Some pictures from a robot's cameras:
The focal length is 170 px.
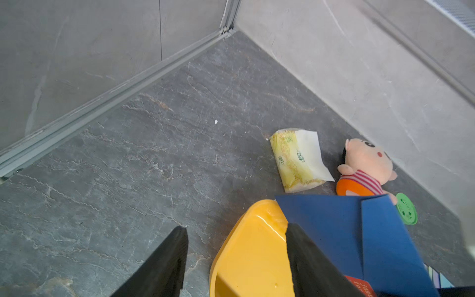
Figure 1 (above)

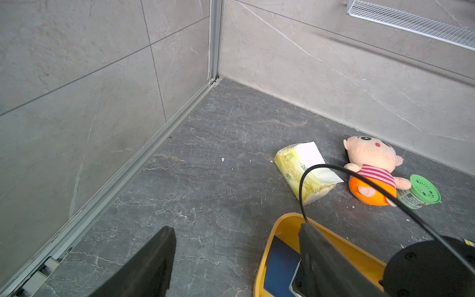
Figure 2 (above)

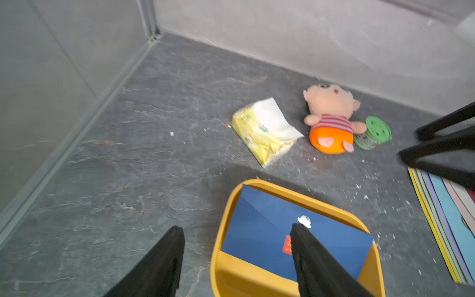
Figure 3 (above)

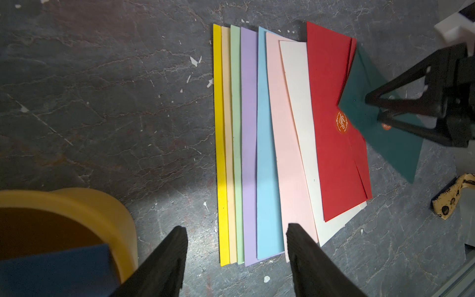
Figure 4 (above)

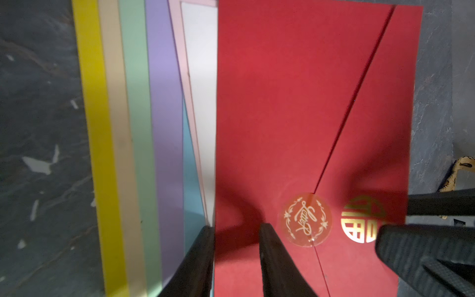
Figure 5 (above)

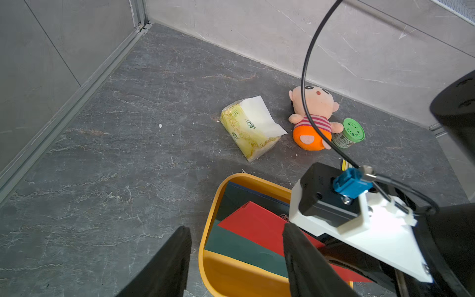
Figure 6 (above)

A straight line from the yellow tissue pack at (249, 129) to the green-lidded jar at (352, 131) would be 30.1 cm long.
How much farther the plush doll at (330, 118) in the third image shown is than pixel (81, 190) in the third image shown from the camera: 9.7 cm.
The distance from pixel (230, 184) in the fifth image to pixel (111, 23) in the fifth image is 9.0 cm.
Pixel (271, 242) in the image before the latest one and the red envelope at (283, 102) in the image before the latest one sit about 6.7 cm from each other.
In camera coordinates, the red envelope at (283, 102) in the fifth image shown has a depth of 9.3 cm.
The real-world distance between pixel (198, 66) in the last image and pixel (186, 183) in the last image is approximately 31.5 cm.
